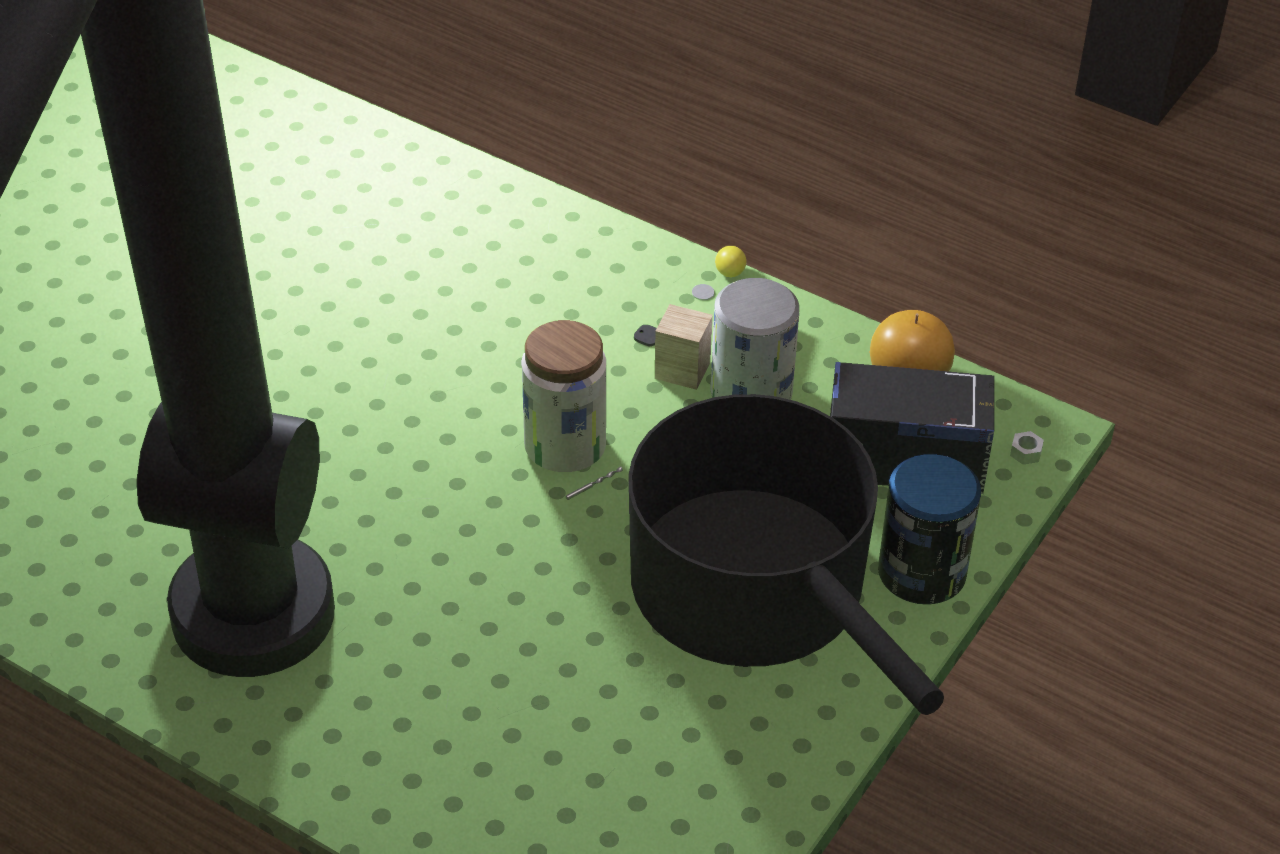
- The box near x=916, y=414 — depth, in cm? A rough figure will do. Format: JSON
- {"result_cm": 195}
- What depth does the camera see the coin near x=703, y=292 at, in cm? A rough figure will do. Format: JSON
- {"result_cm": 217}
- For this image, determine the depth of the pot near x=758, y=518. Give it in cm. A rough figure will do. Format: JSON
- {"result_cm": 197}
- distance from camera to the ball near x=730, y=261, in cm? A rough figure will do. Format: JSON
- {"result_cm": 217}
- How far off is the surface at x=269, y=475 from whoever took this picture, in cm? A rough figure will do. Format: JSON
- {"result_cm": 171}
